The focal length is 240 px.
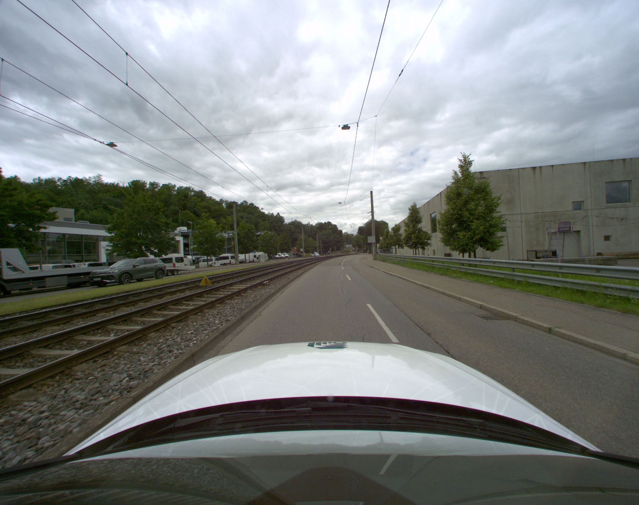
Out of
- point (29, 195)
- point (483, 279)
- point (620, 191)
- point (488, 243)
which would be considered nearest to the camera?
point (483, 279)

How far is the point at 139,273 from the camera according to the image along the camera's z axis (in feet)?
52.1

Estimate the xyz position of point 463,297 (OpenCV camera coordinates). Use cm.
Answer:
(430, 142, 736)

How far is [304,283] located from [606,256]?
22.4 metres

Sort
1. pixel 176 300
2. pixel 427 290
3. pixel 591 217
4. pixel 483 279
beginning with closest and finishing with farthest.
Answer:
pixel 176 300 → pixel 427 290 → pixel 483 279 → pixel 591 217

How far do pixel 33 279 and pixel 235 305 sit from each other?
14.9 metres

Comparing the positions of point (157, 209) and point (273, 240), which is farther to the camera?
point (273, 240)

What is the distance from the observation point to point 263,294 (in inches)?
325

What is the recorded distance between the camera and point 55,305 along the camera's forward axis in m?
7.77

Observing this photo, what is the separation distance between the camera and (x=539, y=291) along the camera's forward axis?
280 inches

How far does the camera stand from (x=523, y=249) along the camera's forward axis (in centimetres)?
1915

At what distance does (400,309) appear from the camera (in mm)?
6518

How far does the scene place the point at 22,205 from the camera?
1540 cm

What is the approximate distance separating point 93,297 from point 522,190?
90.0ft

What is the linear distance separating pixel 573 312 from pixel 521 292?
2.42 meters

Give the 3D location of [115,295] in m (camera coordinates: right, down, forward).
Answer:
(-8.56, 1.80, 9.82)

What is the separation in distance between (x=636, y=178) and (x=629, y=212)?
2.56 metres

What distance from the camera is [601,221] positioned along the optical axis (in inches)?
721

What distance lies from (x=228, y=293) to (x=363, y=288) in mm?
5606

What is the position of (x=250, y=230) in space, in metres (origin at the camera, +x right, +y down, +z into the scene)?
(-15.25, -4.18, 49.54)

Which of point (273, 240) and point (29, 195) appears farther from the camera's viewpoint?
point (273, 240)

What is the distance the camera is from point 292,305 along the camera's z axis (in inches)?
276

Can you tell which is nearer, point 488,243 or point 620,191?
point 488,243
